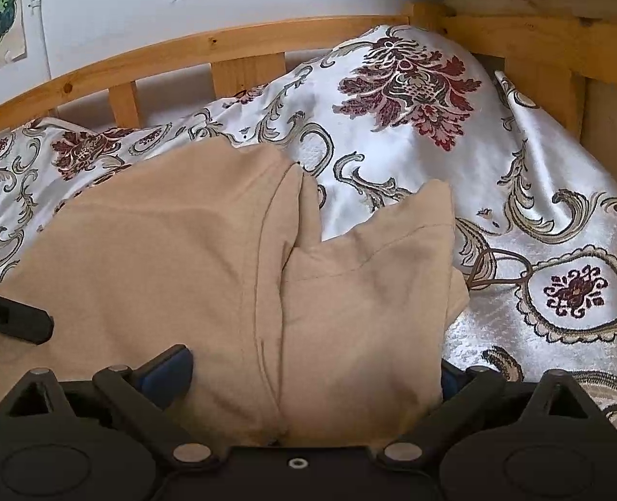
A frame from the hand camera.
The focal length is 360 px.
Kindly provide the distance between the spot at pixel (474,301) and the slatted rail at (222,46). [cm] Just the number. 51.5
Tell me the distance from the viewpoint to the spot at pixel (277,118). [cm] Just the number. 38.0
What's the as-the-crow-flies distance from the spot at pixel (219,454) to the spot at pixel (277,118)? [cm] Just the number. 37.3
Along the viewing direction, how far away is the slatted rail at (222,46)? [cm] Just the number. 48.2
Give me the range from the camera to the spot at pixel (474,301). [cm] Just the number. 15.8
distance camera the spot at pixel (219,454)
[cm] Just the number. 5.5
